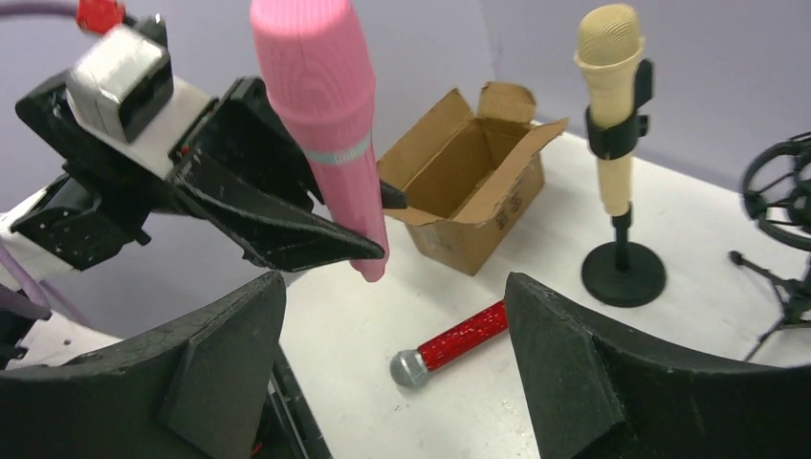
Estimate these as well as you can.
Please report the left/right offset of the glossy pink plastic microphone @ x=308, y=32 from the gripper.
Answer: 2.8 cm to the left.
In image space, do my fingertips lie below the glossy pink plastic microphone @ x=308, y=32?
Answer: Yes.
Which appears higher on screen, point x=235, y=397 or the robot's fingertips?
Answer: The robot's fingertips.
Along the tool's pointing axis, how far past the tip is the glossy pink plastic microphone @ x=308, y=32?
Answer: 5.6 cm.
